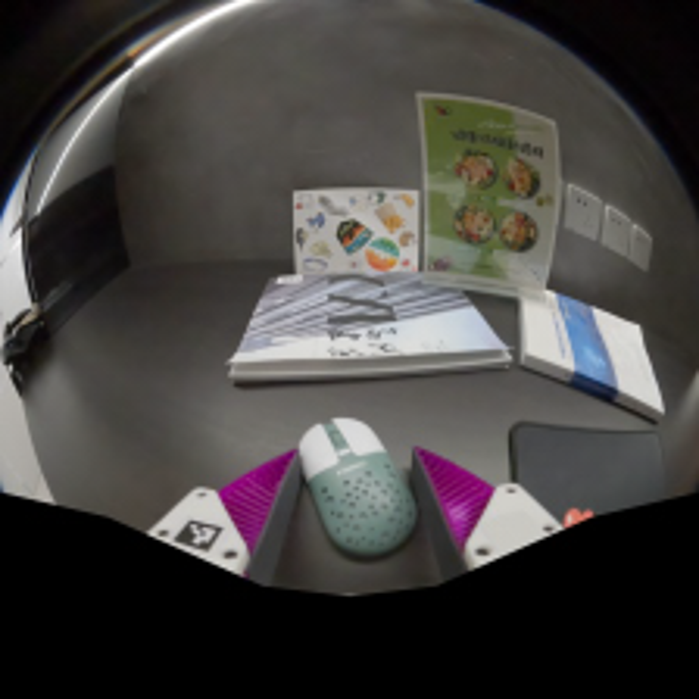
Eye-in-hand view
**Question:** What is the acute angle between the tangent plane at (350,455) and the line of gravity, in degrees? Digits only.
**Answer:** 85

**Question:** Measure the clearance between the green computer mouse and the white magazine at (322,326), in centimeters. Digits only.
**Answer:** 8.7

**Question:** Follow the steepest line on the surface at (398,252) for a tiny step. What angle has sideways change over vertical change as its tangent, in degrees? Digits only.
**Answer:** 16

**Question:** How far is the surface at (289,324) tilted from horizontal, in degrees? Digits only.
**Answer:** 1

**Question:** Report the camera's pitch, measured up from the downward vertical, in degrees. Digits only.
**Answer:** 51

